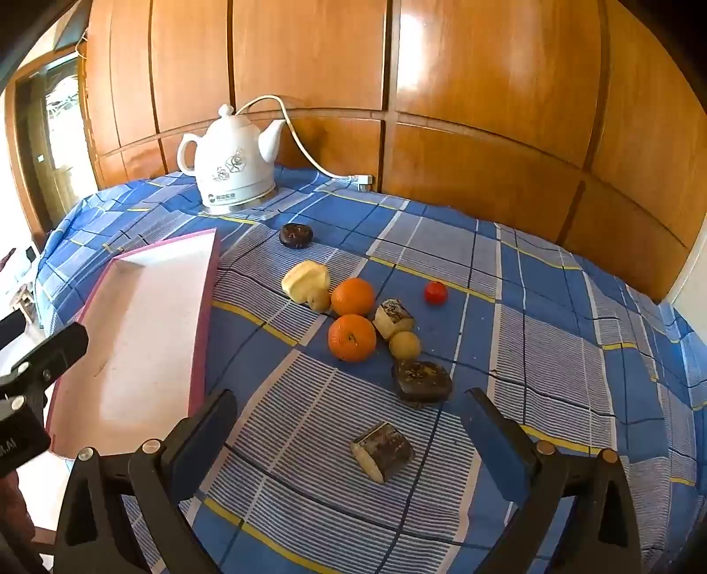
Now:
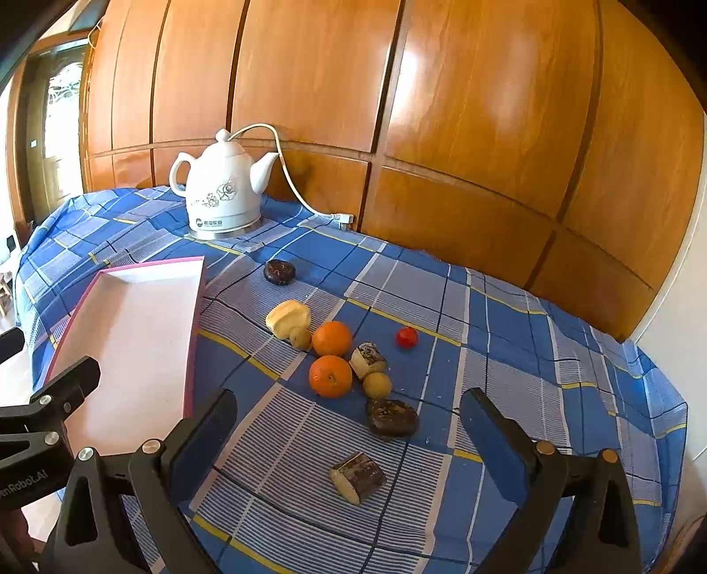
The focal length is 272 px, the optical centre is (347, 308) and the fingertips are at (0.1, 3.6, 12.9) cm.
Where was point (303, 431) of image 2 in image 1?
[323, 400]
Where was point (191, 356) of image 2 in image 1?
[202, 330]
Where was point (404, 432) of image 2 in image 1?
[436, 397]
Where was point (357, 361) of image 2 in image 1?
[381, 320]
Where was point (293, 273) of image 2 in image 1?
[310, 236]
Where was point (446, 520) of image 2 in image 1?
[483, 499]
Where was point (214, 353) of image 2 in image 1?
[229, 323]
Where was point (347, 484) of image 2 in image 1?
[369, 459]
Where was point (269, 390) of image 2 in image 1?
[286, 358]
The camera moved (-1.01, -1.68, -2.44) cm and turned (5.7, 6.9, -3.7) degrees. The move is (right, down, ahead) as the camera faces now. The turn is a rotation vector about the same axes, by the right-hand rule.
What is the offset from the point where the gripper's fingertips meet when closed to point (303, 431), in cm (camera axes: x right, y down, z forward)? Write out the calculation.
Match in image 1: (323, 400)
Lens distortion: too large to triangulate
Depth by eye ~ 21.6 cm
Right of the camera ~ -3.8 cm
Down from the camera ~ 10.6 cm
Offset = (right, down, depth) - fingertips = (-3.8, 10.6, 21.6) - (0.1, 3.6, 12.9) = (-3.9, 7.0, 8.7) cm
Between the fingers? no
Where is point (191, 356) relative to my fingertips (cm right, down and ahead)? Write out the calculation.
Match in image 1: (202, 330)
Lens distortion: too large to triangulate
Depth by eye ~ 22.3 cm
Right of the camera ~ -14.7 cm
Down from the camera ~ 4.6 cm
Offset = (right, down, depth) - fingertips = (-14.7, 4.6, 22.3) - (0.1, 3.6, 12.9) = (-14.8, 1.0, 9.4) cm
Between the fingers? no
